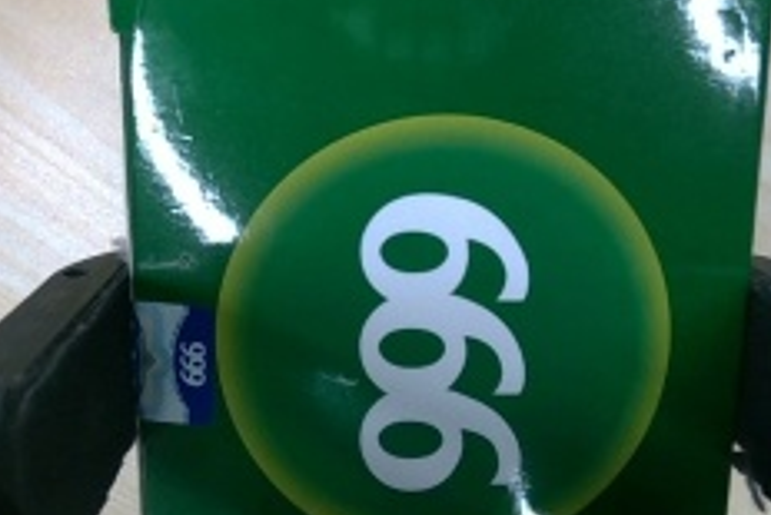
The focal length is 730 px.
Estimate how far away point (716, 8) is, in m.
0.070
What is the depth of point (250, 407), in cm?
8.0
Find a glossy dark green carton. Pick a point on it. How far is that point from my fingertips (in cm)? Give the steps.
Where the fingertips would meet: at (418, 281), depth: about 11.2 cm
Glossy dark green carton: at (443, 157), depth: about 7.4 cm
Forward = object depth - fingertip depth = 7.4 - 11.2 = -3.8 cm
Right of the fingertips: about 0.0 cm
Down from the fingertips: about -1.5 cm
Straight-line distance = sqrt(forward^2 + right^2 + down^2) = sqrt((-3.8)^2 + 0.0^2 + (-1.5)^2) = 4.1 cm
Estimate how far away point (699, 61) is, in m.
0.071
